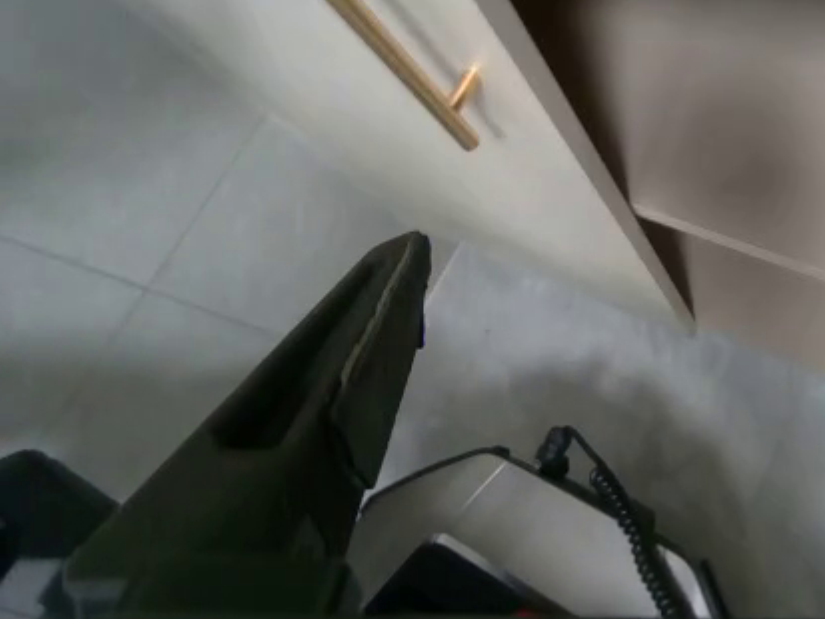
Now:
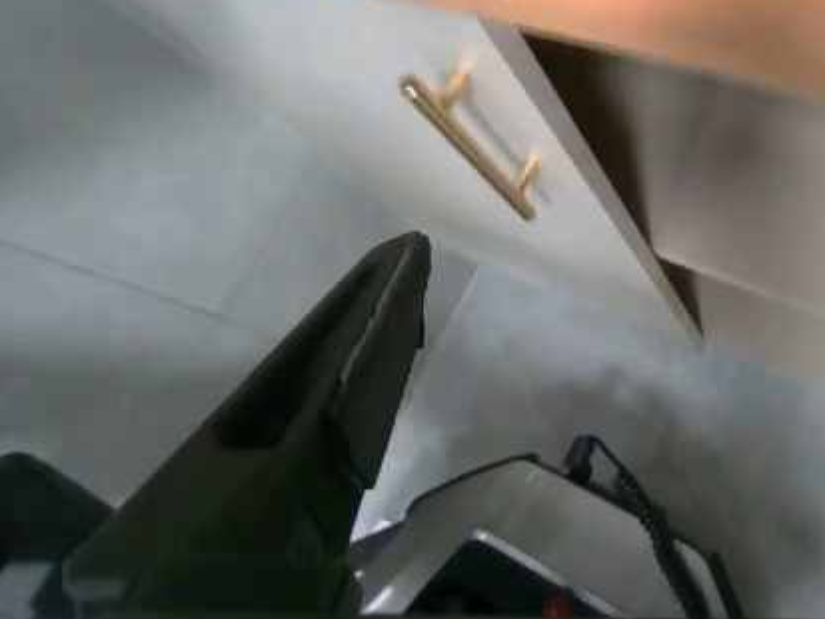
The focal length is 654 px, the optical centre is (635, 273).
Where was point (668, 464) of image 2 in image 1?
[657, 462]
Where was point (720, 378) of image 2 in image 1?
[715, 368]
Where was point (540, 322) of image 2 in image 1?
[521, 307]
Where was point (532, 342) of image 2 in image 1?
[512, 329]
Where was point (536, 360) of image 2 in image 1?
[516, 348]
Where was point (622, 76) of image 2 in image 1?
[601, 12]
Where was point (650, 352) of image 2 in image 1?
[639, 340]
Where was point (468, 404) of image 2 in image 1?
[442, 395]
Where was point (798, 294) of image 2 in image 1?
[801, 255]
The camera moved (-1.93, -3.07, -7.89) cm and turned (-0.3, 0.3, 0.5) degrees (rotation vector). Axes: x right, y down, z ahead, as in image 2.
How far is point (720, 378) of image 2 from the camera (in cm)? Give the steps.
Same point in image 1: (715, 368)
Lens distortion: small
Without the rotation = (715, 368) rotated by (0.3, -0.3, -0.5) degrees = (712, 364)
Disparity in y = 364 - 378 = -14 px
Pixels from centre = 364 - 273 = 91 px
Depth = (focal length * move down - pixels from centre * move ahead) / disparity = (654 * (-3.07) - 91 * (-7.89)) / (-14) = (-2007.78 - (-717.99)) / (-14) = -1289.79 / (-14) = 92.1 cm
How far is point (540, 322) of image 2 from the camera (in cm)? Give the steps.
Same point in image 1: (521, 307)
Lens distortion: small
Without the rotation = (521, 307) rotated by (0.3, -0.3, -0.5) degrees = (518, 305)
Disparity in x = 518 - 540 = -22 px
Pixels from centre = 518 - 635 = -117 px
Depth = (focal length * move right - pixels from centre * move ahead) / disparity = (654 * (-1.93) - (-117) * (-7.89)) / (-22) = (-1262.22 - 923.13) / (-22) = -2185.35 / (-22) = 99.3 cm
